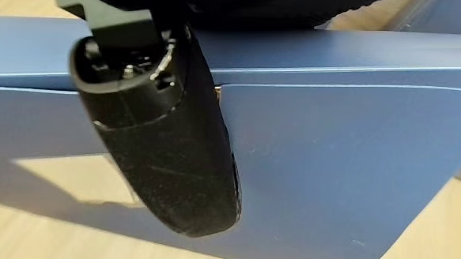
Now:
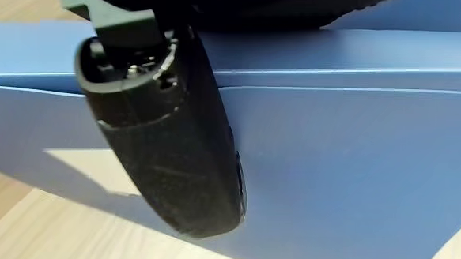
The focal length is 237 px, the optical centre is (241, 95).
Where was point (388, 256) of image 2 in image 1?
hidden
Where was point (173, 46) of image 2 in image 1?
moved
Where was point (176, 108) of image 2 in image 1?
on the gripper
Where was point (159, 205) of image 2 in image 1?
on the gripper
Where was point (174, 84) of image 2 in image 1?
moved
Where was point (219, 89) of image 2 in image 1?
moved
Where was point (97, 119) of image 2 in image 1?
on the gripper
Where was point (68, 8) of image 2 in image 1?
on the gripper
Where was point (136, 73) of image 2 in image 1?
moved
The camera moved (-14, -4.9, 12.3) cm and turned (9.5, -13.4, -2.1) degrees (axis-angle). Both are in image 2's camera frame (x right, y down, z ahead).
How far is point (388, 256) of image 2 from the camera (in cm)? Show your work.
Same point in image 1: hidden, so can't triangulate
Depth: about 14.0 cm
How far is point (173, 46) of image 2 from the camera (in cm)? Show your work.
Same point in image 1: it moved, so can't triangulate
Depth: about 5.7 cm
